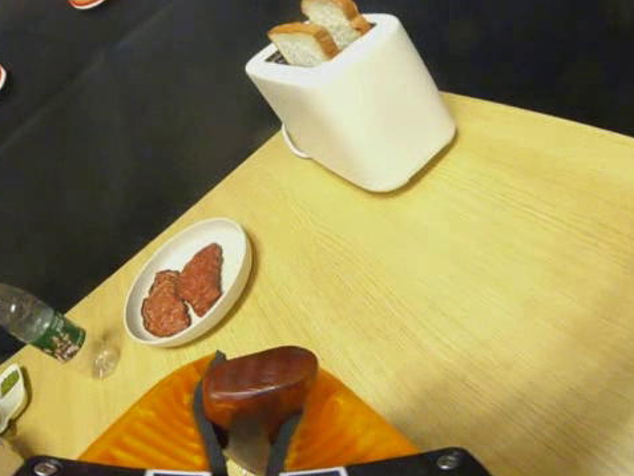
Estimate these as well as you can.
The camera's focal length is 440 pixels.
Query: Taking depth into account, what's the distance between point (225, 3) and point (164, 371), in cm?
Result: A string stretched from point (225, 3) to point (164, 371) would measure 61.7 cm.
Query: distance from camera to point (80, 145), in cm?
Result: From the viewpoint of this photo, point (80, 145) is 59.4 cm away.
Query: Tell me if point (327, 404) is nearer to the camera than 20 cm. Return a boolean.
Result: True
